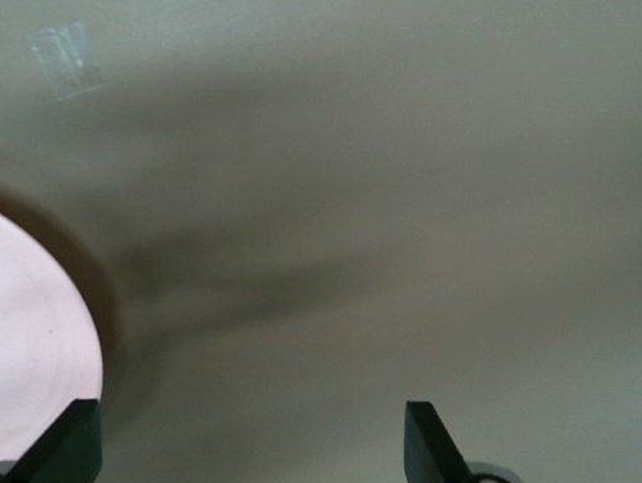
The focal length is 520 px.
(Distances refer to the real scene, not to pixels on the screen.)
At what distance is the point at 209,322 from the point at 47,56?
157 millimetres

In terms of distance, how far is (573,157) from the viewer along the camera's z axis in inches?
12.05

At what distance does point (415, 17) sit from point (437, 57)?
0.024 metres

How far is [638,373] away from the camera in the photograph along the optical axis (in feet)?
1.262

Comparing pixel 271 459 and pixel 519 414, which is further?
pixel 519 414

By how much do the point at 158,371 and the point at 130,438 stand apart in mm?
48

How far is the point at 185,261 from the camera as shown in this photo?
27.1 centimetres

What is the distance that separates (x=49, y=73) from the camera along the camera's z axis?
222mm

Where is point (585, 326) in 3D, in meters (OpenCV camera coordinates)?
(0.175, 0.056, 0.356)

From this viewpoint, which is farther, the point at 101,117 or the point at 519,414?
the point at 519,414

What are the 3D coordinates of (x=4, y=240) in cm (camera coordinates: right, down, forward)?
(-15.2, -0.1, 23.6)

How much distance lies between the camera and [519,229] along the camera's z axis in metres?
0.315

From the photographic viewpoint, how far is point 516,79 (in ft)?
0.918

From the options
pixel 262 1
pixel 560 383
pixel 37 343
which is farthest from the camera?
pixel 560 383

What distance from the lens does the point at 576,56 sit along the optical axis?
11.16 inches

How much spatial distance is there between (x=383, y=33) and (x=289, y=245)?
0.392ft

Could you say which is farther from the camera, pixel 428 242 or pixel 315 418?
pixel 315 418

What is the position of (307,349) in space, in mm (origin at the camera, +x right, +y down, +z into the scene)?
(-9, 64, 310)

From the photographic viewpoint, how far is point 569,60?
0.283m

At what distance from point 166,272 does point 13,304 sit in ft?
0.255

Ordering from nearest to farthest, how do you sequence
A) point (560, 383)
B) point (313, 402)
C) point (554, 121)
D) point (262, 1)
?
point (262, 1), point (554, 121), point (313, 402), point (560, 383)

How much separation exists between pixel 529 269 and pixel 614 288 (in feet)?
0.225

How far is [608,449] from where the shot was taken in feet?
1.335
